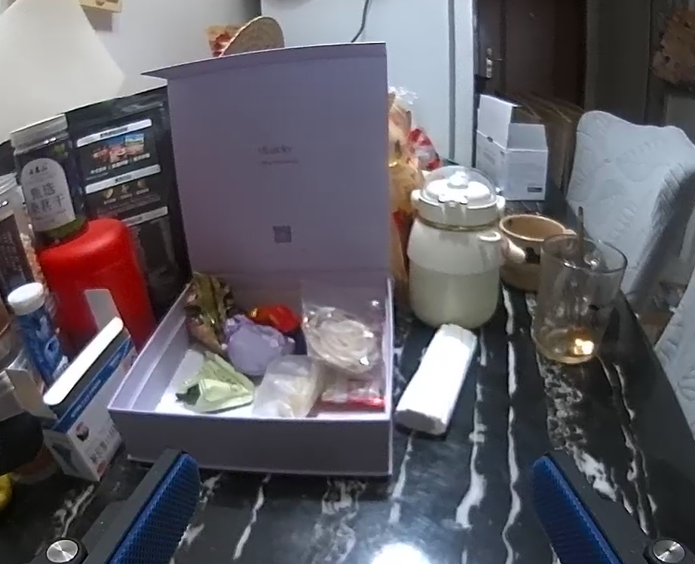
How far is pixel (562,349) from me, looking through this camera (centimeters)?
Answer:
About 41.7 centimeters
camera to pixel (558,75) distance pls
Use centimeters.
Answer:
About 330.2 centimeters
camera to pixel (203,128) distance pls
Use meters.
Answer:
About 0.441 meters
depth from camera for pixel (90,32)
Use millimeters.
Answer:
About 547 millimeters
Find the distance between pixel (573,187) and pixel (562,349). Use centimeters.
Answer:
About 57.5 centimeters
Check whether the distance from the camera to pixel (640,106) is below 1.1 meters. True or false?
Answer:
False
